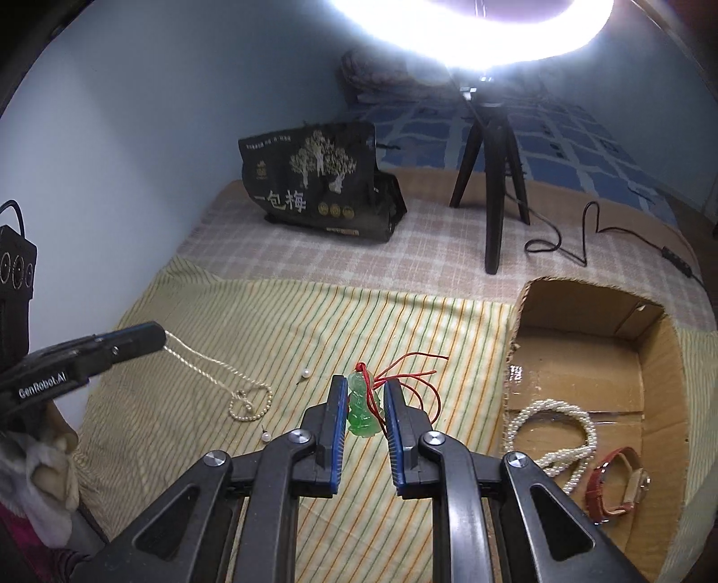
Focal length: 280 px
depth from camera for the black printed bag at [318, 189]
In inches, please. 12.3
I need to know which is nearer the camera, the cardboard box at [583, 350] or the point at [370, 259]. cardboard box at [583, 350]
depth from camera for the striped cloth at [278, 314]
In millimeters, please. 299
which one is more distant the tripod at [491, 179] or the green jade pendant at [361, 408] tripod
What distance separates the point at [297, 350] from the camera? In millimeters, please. 269
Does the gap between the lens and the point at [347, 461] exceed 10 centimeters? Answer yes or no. Yes
